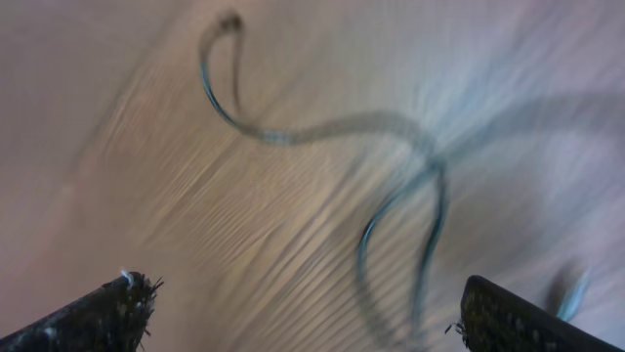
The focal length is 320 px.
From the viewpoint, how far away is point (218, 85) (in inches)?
12.49

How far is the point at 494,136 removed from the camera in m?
0.208

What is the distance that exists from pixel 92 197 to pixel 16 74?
162mm

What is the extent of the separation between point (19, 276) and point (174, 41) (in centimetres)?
46.3

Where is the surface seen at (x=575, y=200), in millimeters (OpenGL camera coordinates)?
(159, -16, -188)

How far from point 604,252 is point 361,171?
154mm

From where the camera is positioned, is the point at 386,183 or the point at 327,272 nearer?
the point at 386,183

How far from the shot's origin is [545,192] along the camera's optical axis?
0.195 m

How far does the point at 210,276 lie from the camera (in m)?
0.317

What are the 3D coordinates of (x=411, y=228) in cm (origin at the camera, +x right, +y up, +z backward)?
(7.4, -3.9, -23.1)

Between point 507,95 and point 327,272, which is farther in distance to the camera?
point 327,272

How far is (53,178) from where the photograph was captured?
0.433 metres

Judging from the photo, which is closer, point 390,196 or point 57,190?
point 390,196

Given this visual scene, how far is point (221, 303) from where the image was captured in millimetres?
310

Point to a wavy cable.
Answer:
(430,197)

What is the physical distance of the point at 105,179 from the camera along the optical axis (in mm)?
401

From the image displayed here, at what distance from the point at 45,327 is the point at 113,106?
402 millimetres

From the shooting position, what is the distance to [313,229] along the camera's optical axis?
0.266 metres
